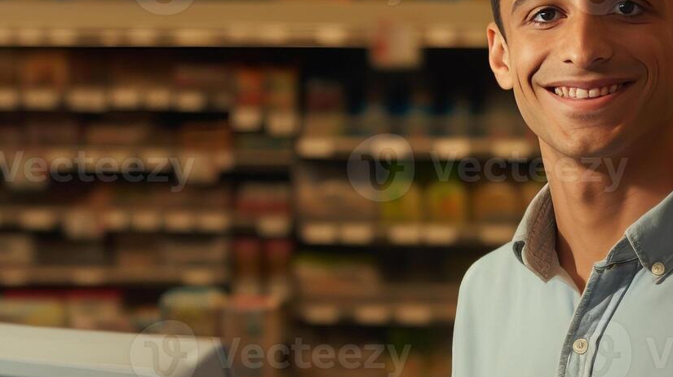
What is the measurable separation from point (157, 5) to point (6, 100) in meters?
0.73

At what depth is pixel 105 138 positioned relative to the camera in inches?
155

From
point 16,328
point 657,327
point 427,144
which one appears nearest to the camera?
point 16,328

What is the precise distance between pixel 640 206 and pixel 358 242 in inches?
103

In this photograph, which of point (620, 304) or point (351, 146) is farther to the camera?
point (351, 146)

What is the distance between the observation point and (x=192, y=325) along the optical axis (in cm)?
357

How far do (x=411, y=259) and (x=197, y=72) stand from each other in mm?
1156

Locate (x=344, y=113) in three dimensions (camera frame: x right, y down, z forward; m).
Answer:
(0.03, -0.30, 3.82)

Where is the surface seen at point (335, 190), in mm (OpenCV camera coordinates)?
(-3, 8, 3740)

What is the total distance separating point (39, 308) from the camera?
12.5 ft

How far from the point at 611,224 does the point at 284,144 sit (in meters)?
2.65

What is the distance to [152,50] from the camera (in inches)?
160

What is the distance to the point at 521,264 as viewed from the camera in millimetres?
1363

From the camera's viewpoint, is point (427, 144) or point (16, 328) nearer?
point (16, 328)

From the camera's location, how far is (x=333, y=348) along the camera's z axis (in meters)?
3.79

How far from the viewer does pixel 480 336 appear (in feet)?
4.57

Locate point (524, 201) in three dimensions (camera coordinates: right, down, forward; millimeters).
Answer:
(737, 53, 3740)

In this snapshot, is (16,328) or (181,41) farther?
(181,41)

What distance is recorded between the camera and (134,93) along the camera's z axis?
12.6 ft

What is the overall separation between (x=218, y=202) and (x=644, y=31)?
286 centimetres

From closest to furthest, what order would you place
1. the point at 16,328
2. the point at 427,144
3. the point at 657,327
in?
1. the point at 16,328
2. the point at 657,327
3. the point at 427,144

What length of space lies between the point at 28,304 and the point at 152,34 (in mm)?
1176

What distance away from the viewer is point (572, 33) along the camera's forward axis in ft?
3.82
